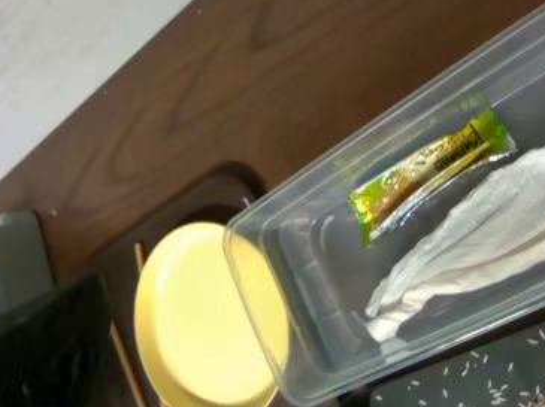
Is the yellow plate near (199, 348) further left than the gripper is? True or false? True
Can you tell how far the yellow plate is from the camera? About 473 millimetres
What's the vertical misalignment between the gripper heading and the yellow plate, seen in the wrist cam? Down: 312 millimetres
